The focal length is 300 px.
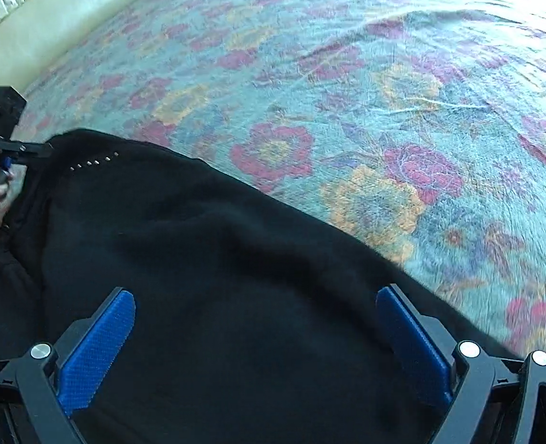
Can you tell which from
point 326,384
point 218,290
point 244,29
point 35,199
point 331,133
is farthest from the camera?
point 244,29

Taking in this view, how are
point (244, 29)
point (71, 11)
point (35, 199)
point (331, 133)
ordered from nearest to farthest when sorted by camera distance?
point (331, 133)
point (35, 199)
point (244, 29)
point (71, 11)

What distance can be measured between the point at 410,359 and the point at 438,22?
439 mm

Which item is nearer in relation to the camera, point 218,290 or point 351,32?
point 218,290

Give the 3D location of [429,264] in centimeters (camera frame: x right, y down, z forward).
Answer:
(10.2, 2.8, 17.1)

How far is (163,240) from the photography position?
206 mm

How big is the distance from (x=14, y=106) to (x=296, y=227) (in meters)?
0.443

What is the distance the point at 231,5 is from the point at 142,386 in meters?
0.641

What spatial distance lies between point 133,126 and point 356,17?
35.1cm

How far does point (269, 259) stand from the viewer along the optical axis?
0.187 metres

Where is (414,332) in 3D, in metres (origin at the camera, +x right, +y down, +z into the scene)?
(0.045, 0.036, 0.082)

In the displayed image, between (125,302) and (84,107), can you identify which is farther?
(84,107)

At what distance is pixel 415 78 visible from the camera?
0.836ft

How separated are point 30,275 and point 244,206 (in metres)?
0.255

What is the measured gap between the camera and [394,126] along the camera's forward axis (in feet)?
0.759

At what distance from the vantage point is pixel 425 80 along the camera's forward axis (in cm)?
25.0

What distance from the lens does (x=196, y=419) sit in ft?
0.481

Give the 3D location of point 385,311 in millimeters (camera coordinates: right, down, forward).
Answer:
(44, 35, 105)

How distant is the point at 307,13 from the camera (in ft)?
1.240

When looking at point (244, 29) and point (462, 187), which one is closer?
point (462, 187)

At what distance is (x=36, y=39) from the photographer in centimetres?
61.1

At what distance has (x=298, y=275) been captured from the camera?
0.590 feet

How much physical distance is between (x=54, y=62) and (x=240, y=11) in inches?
30.05
